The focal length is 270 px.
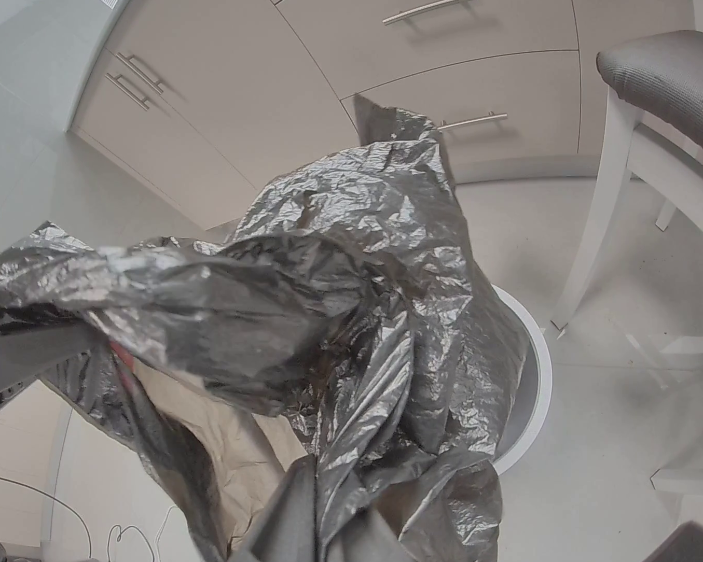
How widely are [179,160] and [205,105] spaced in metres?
0.250

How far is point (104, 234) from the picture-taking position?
0.682 m

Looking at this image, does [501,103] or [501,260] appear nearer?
[501,103]

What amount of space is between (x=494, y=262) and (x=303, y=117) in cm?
51.6

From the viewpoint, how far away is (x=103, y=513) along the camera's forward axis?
59.2 centimetres

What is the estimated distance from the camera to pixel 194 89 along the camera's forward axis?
494 mm

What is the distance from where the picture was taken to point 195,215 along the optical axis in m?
0.955

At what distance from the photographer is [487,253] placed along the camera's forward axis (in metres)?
0.573

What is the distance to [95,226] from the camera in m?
0.653

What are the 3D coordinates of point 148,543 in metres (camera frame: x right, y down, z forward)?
(-0.668, 0.874, 0.474)

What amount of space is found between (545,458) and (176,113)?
107.0 centimetres

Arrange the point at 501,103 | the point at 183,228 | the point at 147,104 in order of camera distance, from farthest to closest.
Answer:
the point at 183,228 > the point at 147,104 > the point at 501,103

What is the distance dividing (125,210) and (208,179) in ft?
1.137

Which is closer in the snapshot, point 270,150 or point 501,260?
point 501,260

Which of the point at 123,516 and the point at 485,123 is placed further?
the point at 123,516

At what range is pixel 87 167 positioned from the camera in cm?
62.0

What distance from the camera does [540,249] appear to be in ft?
1.718

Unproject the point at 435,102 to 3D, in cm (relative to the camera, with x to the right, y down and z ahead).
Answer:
(16.7, -34.6, 47.6)

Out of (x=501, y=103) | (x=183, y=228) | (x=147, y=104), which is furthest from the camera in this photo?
(x=183, y=228)

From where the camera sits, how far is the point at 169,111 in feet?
1.788

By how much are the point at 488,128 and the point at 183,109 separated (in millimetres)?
692

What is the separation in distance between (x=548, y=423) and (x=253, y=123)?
0.854 m

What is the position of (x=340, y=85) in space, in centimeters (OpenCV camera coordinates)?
(-1.1, -38.7, 47.9)
